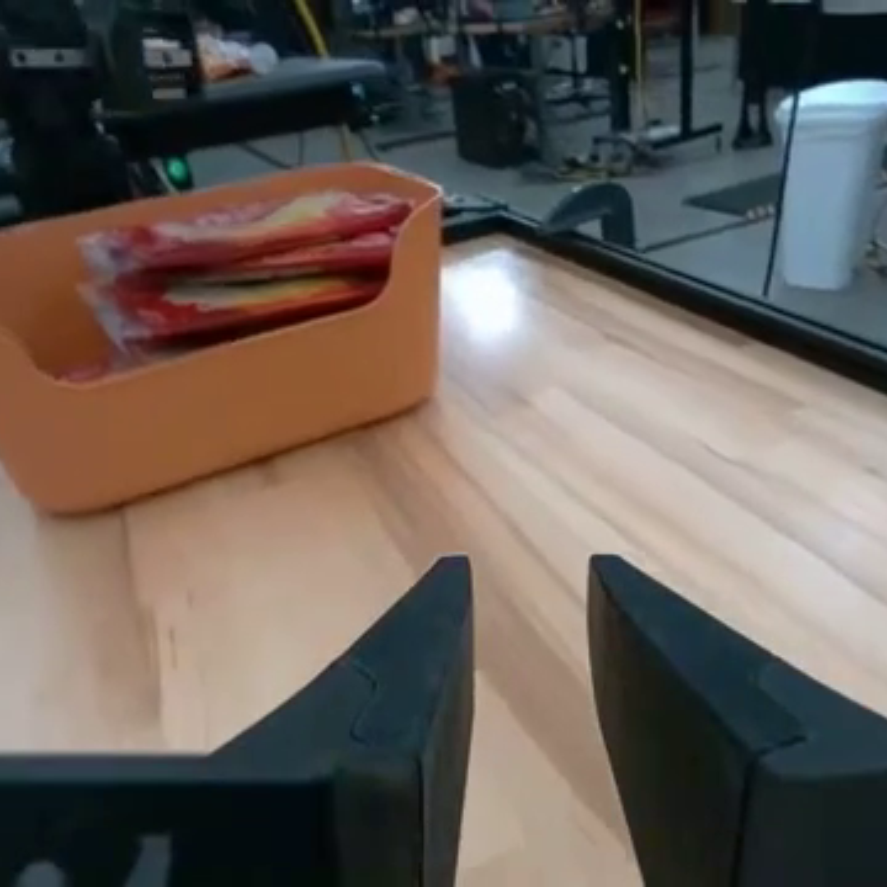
Ignoring sideways offset, the bags @ (247, 259) are ahead of the fingertips along the gripper's pointing direction by 33.8 centimetres.
The left/right gap between the gripper fingers and the bags @ (247, 259) measures 12.6 centimetres to the left.
Measured from the fingertips, the basket @ (173, 370) is 31.9 centimetres away.
